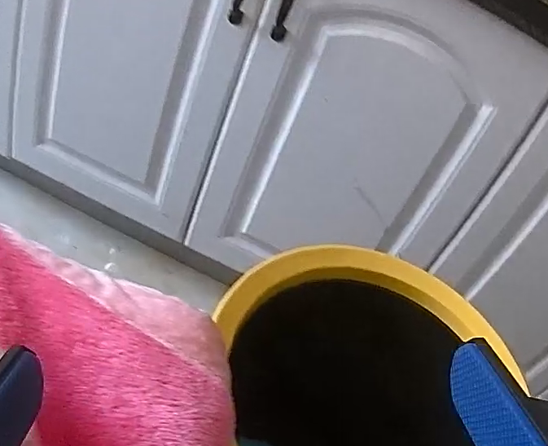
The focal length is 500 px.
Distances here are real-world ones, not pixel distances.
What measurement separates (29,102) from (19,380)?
33.79 inches

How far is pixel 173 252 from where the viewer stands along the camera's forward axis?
0.969 metres

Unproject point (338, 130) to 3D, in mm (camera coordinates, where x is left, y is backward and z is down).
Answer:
(-91, -697, -131)

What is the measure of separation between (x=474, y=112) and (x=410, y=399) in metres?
0.383

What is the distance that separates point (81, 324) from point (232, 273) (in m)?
0.727

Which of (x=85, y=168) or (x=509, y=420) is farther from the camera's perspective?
(x=85, y=168)

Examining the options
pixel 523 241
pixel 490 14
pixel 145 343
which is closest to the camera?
pixel 145 343

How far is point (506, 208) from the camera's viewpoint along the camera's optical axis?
2.264 ft

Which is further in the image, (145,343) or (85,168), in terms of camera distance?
(85,168)

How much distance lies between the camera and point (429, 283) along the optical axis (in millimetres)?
421

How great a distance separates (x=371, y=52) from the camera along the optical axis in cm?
61.7

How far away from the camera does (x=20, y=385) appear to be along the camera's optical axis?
0.311ft

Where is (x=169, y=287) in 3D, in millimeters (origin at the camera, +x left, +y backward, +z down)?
(202, -959, 126)

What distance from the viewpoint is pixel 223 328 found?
0.319 metres

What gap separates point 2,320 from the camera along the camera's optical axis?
7.93 inches

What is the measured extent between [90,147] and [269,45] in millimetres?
389

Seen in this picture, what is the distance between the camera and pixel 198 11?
2.115ft
